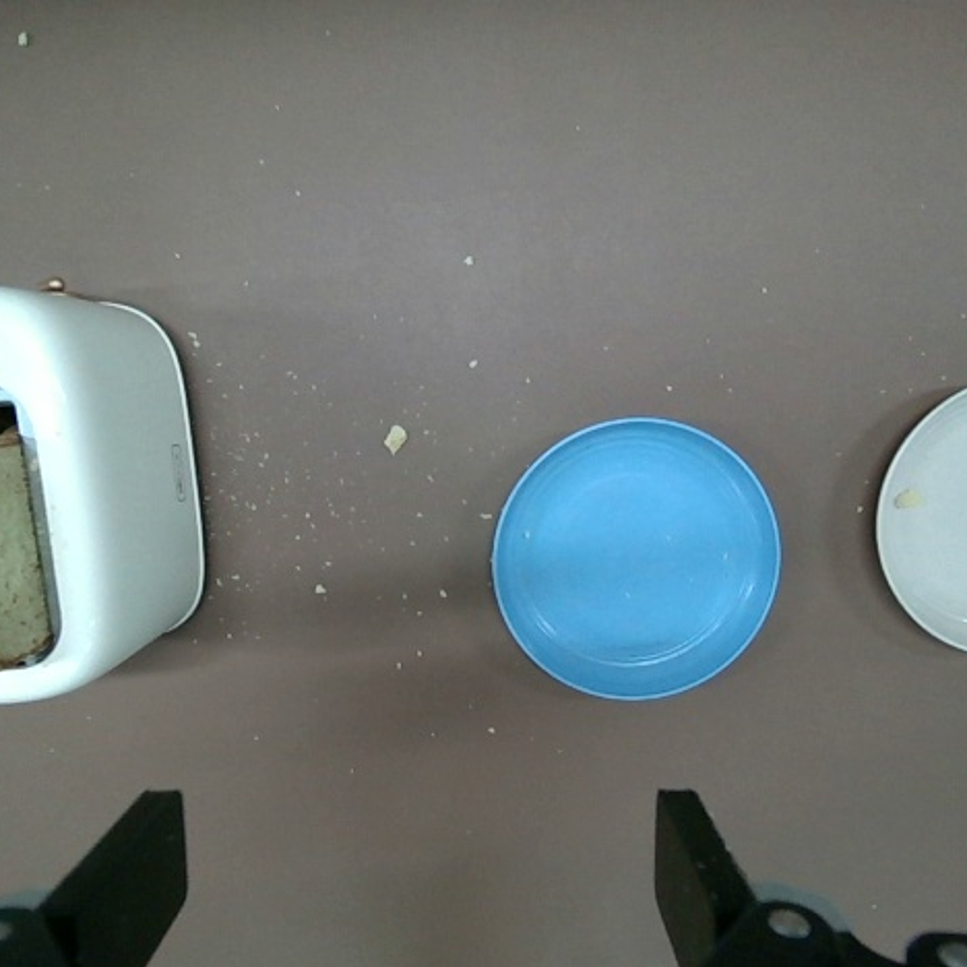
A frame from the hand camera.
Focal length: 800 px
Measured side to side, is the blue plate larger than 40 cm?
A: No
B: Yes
A
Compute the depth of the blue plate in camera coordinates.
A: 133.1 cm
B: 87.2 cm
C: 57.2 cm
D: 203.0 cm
C
